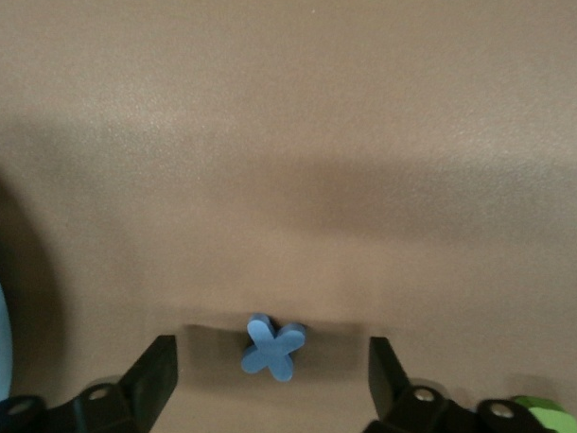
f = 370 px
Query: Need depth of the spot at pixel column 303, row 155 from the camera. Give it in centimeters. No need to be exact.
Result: I'd say 14 centimetres.
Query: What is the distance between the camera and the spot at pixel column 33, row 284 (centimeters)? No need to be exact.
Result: 16 centimetres or so.
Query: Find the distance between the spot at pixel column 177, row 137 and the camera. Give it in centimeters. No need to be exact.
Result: Its depth is about 15 centimetres.
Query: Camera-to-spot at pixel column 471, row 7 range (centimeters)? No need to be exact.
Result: I'd estimate 13 centimetres.
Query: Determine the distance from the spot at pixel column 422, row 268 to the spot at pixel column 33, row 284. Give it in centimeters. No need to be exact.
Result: Approximately 16 centimetres.
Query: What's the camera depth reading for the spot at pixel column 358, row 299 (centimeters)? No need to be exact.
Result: I'd say 15 centimetres.
